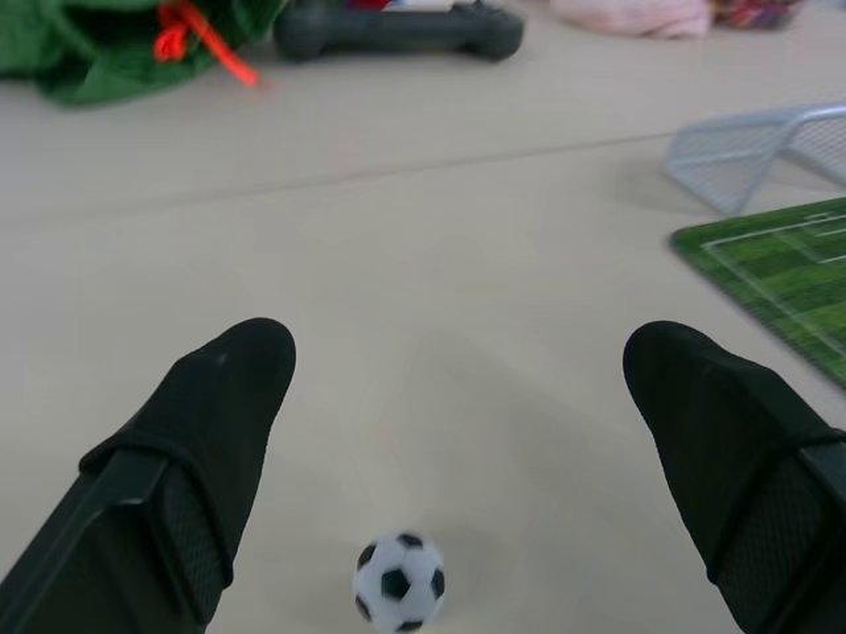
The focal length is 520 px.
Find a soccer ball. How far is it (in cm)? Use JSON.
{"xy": [398, 581], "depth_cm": 11.7}
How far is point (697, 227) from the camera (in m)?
0.256
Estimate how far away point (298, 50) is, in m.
0.409
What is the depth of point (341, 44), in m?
0.424
